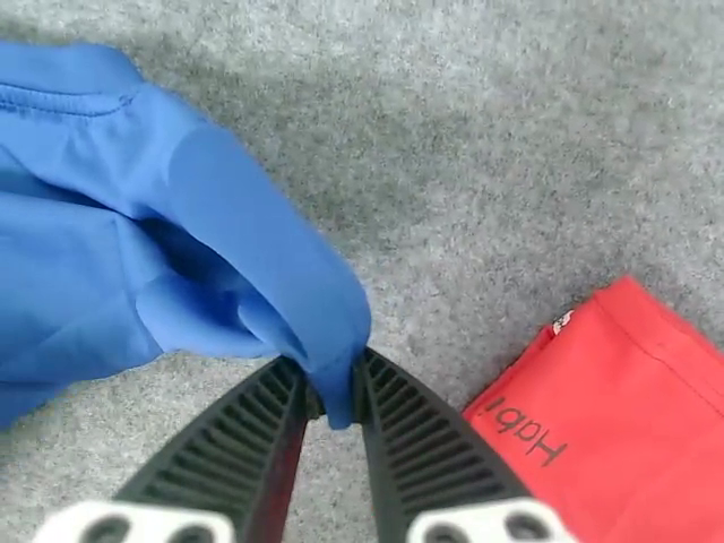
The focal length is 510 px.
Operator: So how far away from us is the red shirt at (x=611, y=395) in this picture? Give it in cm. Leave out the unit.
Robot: 23.7
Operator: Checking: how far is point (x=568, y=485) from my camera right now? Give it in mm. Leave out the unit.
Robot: 255
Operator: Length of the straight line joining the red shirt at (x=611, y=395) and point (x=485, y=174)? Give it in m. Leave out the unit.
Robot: 0.118
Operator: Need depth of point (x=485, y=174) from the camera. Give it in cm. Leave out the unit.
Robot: 23.8
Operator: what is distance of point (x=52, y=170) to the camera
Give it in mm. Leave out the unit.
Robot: 174
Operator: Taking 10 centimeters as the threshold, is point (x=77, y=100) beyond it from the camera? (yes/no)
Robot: Yes.
